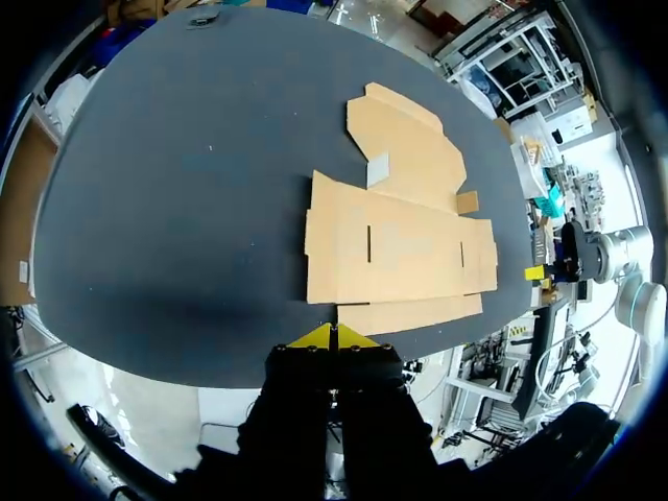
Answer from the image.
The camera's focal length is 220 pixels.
I need to know which of pixel (230, 198) and pixel (358, 186) is farther from the camera.
Answer:
Pixel (358, 186), I'd say.
From the camera, how far is pixel (479, 89)?
Answer:
I'd say 1984 millimetres.
How much farther off is pixel (446, 349) than pixel (262, 108)?
Answer:
About 67 millimetres further away.
What's the depth of pixel (381, 268) in this frame?
Answer:
Roughly 258 millimetres from the viewpoint.
Depth estimate for pixel (466, 85), please.
Answer:
1257 millimetres, roughly.
how far between pixel (466, 85) and pixel (479, 89)
Answer:
Roughly 1400 millimetres.
Between pixel (358, 186) and pixel (446, 349), how far is it?
Answer:
That's roughly 283 millimetres.
